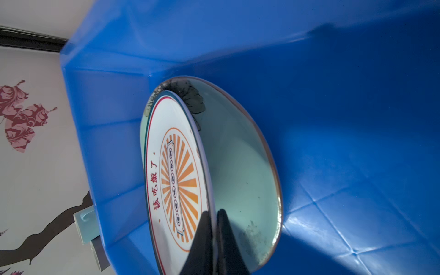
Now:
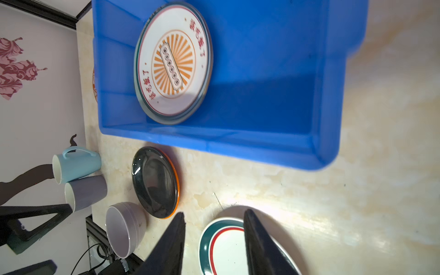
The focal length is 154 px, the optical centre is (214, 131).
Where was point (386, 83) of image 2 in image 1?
out of view
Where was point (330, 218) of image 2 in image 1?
out of view
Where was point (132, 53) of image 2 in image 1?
[135, 129]
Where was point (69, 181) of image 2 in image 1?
[90, 241]
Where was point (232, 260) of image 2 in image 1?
out of view
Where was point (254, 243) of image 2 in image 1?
on the gripper
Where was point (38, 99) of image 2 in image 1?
[53, 145]
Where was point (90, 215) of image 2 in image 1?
hidden
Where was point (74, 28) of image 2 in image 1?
hidden
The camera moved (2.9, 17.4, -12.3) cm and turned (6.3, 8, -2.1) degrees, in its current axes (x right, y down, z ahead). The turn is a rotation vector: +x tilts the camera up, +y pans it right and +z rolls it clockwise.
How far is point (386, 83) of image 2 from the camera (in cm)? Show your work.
In image 1: out of view, so can't triangulate
Depth ~ 15.7 cm
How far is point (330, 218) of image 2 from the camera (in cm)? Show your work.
In image 1: out of view, so can't triangulate
Depth ~ 19.0 cm
